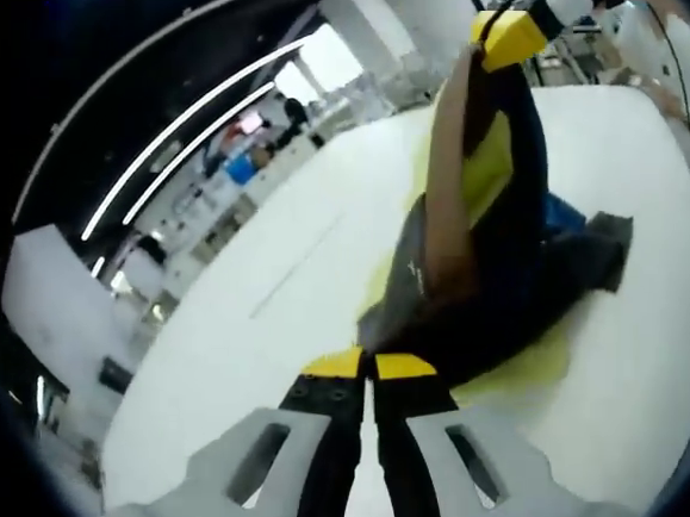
> Is the point at (551, 193) at a shallower depth than the point at (219, 408)?
yes
> How much further away from here is the point at (197, 178) than the point at (539, 112)?
Estimated 483.8 centimeters.
> Compute the norm of the vector from the white table located at (271, 261) to the flat yellow template sheet located at (532, 362).
Just about 50.4 centimeters.
> the camera and the white table located at (271, 261) more than 77 centimeters apart?
no
> How much distance separates the camera from the flat yellow template sheet located at (532, 362)?
The flat yellow template sheet located at (532, 362) sits about 13.5 centimeters away.
> Estimate how far from the lens the point at (281, 174) is.
Looks like 223.1 centimeters.
> Find the distance between the point at (579, 231) and the camera.
I'd say 14.4 centimeters.
